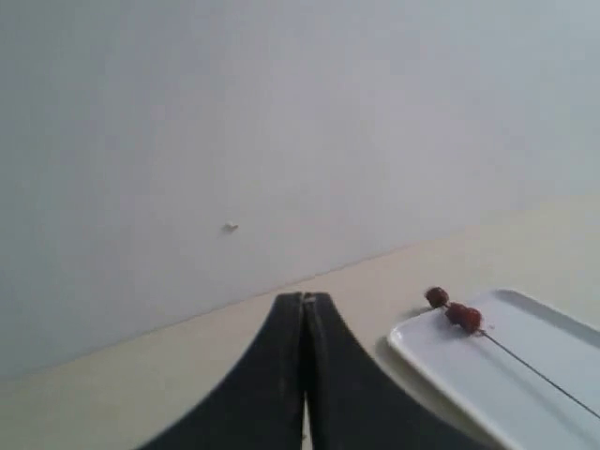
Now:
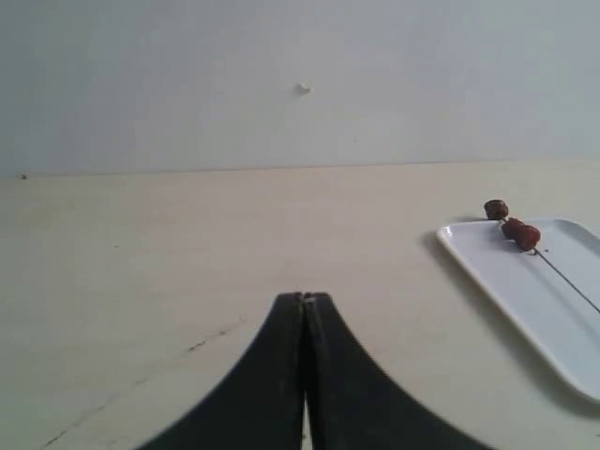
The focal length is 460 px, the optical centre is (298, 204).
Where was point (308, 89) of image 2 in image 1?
[236, 226]
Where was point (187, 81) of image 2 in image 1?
[115, 249]
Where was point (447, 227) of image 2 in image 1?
[396, 328]
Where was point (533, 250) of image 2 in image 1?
[479, 332]
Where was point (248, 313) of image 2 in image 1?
out of view
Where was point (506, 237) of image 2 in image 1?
[452, 323]
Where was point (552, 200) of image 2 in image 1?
[485, 269]
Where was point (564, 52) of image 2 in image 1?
[452, 134]
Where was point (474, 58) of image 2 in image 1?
[377, 159]
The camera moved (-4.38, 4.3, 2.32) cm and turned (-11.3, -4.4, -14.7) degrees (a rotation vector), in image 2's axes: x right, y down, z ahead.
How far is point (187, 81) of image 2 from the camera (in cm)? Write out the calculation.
Match in image 1: (115, 249)
Lens distortion: small
Without the rotation = (115, 249) rotated by (11.3, 4.4, 14.7) degrees = (159, 116)
Disparity in y = 116 - 81 = 35 px
Pixels from centre = 116 - 204 = -88 px
Depth = (focal length * move down - pixels from centre * move ahead) / disparity = (460 * 4.3 - (-88) * 2.32) / 35 = (1978 - (-204.16)) / 35 = 2182.16 / 35 = 62.3 cm
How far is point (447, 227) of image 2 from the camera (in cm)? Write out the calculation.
Match in image 1: (396, 328)
Lens distortion: small
Without the rotation = (396, 328) rotated by (11.3, 4.4, 14.7) degrees = (406, 261)
Disparity in x = 406 - 447 = -41 px
Pixels from centre = 406 - 298 = 108 px
Depth = (focal length * move right - pixels from centre * move ahead) / disparity = (460 * (-4.38) - 108 * 2.32) / (-41) = (-2014.8 - 250.56) / (-41) = -2265.36 / (-41) = 55.3 cm
